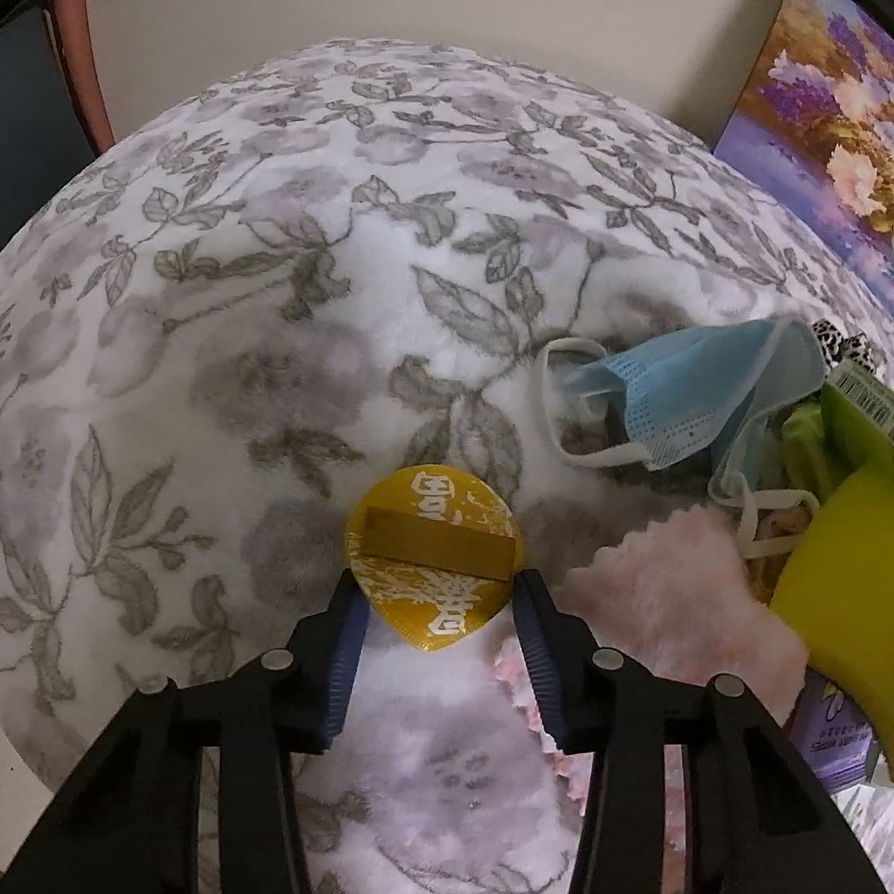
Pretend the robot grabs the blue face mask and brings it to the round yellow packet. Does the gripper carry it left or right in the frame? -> Left.
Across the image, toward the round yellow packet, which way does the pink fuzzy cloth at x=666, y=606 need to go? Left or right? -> Left.
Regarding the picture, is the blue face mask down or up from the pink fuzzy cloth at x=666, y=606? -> Up.
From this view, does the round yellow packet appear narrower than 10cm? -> Yes.
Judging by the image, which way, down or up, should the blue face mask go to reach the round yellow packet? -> Down.
